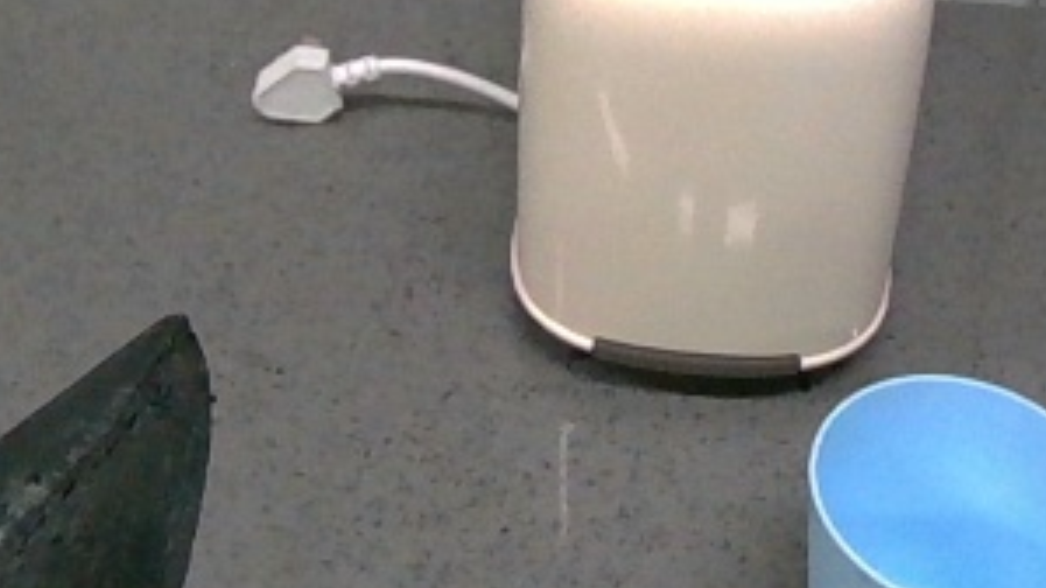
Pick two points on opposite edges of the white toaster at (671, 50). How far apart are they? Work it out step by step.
Actual size ≈ 12.3 cm
Edges: (521, 42), (920, 64)
Apparent size = √((920 - 521)² + (64 - 42)²) = 400 px
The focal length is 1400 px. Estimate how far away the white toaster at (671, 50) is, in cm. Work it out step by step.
Distance from the camera = focal length × actual size / apparent size = 1400 × 12.3 / 400 = 43.0 cm
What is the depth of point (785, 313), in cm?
46.2
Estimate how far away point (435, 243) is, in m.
0.547
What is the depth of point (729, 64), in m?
0.413
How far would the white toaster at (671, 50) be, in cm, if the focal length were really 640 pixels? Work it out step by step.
Distance from the camera = focal length × actual size / apparent size = 640 × 12.3 / 400 = 19.7 cm
